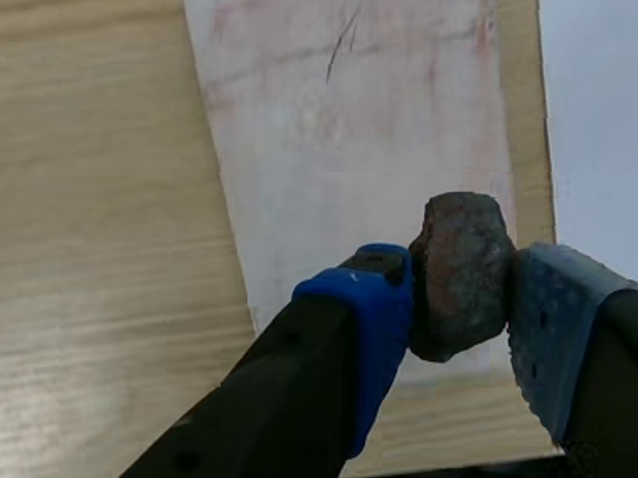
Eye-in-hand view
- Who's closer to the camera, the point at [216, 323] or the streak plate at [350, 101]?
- The streak plate at [350, 101].
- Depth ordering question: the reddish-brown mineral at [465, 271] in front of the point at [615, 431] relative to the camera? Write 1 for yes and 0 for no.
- 0
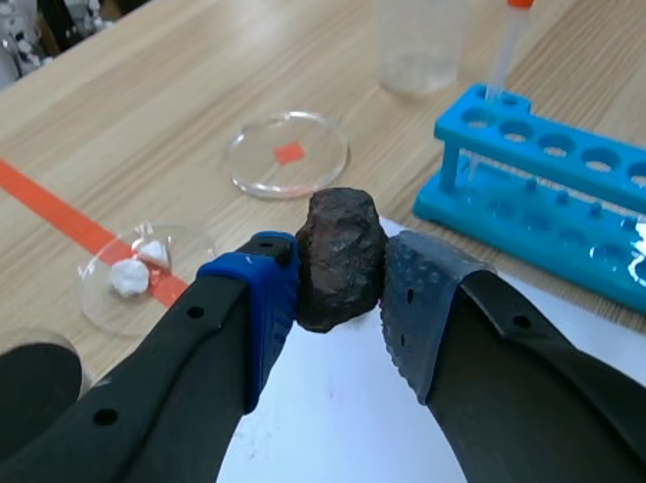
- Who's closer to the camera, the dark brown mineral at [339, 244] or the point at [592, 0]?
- The dark brown mineral at [339, 244].
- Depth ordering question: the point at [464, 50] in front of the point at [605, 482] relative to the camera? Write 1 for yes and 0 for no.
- 0
